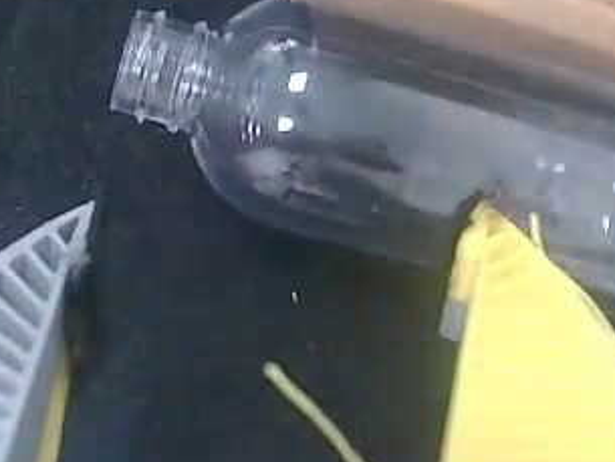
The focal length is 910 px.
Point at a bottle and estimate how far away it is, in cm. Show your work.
Location: (349, 134)
Opposite edges: (407, 258), (466, 55)
Size in the image = sqrt((466 - 407)^2 + (258 - 55)^2) = 211 px
Real size ≈ 3.8 cm
Distance = focal length * real size / size in the image = 910 * 3.8 / 211 = 16.4 cm
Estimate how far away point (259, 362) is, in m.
0.19
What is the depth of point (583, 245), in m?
0.16
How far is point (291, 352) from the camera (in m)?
0.19
